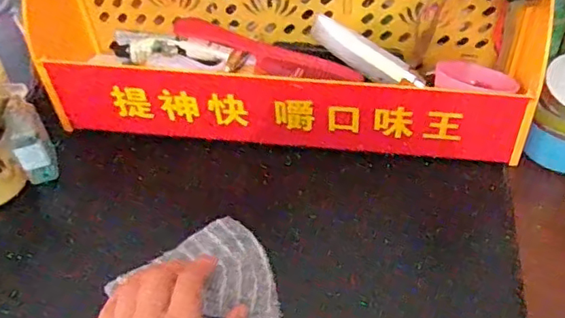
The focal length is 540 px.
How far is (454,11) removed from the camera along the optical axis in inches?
21.77

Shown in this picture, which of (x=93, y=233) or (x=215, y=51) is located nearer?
(x=215, y=51)

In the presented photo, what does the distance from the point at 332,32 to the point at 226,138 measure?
0.535 feet

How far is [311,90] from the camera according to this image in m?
0.540

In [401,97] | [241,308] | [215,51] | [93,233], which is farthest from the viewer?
[93,233]

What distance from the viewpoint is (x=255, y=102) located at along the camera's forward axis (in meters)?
0.568

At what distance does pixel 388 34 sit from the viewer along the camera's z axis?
59.0 cm

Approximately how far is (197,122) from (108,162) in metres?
0.124

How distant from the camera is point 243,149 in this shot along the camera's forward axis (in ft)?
2.143

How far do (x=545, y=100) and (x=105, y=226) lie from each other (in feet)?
1.683

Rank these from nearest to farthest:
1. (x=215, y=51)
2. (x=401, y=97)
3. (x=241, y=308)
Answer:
1. (x=241, y=308)
2. (x=401, y=97)
3. (x=215, y=51)

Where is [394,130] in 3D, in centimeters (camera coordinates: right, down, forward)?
(11.7, -3.0, 55.0)

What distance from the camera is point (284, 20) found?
60.8 cm

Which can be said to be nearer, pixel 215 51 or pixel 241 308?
pixel 241 308

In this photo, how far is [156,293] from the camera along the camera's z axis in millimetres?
420

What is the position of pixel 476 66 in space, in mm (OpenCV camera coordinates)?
(204, -97, 545)

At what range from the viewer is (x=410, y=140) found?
1.824ft

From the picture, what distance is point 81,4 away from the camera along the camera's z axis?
619 millimetres

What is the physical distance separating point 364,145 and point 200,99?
17.6 cm

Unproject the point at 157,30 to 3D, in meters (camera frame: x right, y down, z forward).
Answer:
(-0.139, -0.148, 0.648)

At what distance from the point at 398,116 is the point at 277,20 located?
17.8 cm

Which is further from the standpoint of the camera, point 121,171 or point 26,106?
point 121,171

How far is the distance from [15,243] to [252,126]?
0.288 m
